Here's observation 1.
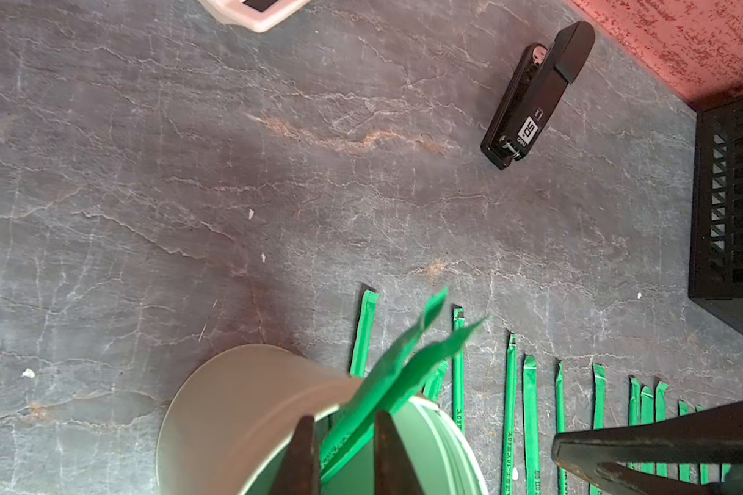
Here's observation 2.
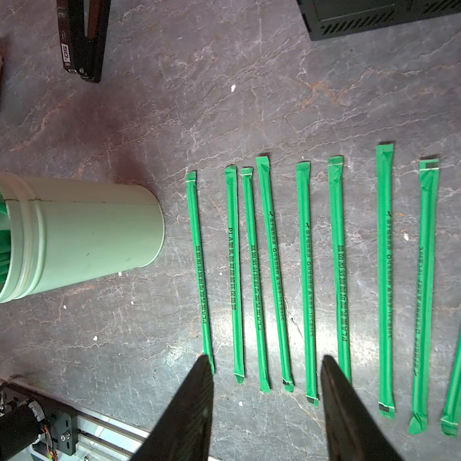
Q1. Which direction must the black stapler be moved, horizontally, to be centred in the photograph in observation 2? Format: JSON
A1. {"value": "right"}

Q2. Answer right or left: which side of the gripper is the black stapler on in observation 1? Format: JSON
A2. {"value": "right"}

